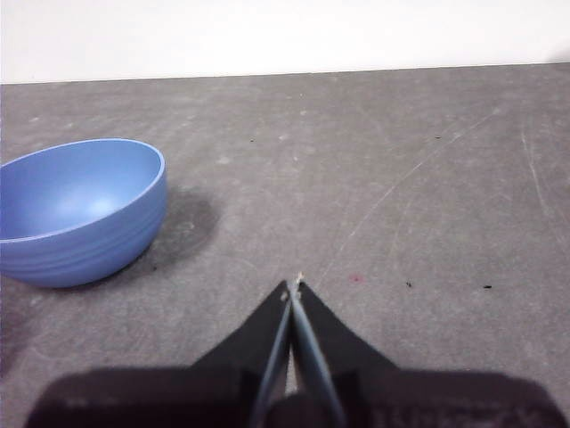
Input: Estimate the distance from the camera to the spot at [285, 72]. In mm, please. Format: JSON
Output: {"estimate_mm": 751}
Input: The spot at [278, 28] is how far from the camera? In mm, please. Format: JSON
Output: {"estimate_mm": 707}
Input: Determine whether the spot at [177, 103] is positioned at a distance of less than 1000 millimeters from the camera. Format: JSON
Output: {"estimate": true}
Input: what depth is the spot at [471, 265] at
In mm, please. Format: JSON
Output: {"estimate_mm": 298}
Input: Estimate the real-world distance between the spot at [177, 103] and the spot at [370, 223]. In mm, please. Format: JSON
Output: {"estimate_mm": 431}
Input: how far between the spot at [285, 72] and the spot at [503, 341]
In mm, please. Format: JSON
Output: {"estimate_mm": 626}
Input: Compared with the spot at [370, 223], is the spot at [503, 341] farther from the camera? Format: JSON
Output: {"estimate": false}
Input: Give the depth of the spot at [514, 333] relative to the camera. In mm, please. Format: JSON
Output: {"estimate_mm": 248}
